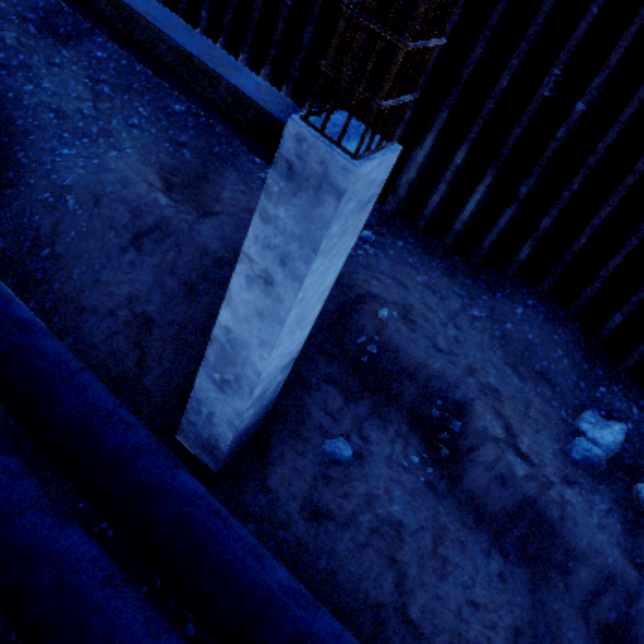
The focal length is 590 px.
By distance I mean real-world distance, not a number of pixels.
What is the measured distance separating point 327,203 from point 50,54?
26.7 ft

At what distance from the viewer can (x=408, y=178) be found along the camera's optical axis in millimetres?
8569

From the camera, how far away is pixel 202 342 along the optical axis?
722cm

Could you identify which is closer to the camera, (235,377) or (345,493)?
(235,377)

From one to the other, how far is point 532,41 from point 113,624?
7.09 metres

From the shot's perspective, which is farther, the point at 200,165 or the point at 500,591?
the point at 200,165

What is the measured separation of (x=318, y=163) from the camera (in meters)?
3.91

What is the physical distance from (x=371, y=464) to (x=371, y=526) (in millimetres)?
631

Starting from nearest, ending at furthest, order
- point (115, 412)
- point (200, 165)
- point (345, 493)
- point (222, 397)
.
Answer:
point (115, 412) → point (222, 397) → point (345, 493) → point (200, 165)

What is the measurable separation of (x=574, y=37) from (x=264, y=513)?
631 centimetres

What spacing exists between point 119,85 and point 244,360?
6.57 m

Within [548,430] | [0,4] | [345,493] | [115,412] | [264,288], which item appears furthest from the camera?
[0,4]

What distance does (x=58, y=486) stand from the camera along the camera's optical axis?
648 cm

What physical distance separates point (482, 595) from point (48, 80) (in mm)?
9295

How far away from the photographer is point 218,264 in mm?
7668

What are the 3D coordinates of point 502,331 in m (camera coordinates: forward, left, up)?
(7.73, -2.43, -0.10)

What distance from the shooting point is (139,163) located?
8.49m

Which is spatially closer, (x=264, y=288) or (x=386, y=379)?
(x=264, y=288)

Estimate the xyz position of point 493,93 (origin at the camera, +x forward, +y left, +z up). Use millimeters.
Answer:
(7247, -2253, 2995)

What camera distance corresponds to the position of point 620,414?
7.42 metres

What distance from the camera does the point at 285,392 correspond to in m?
6.91

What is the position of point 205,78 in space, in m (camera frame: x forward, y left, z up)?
(4.54, 0.90, 1.93)

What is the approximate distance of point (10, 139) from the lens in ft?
27.7
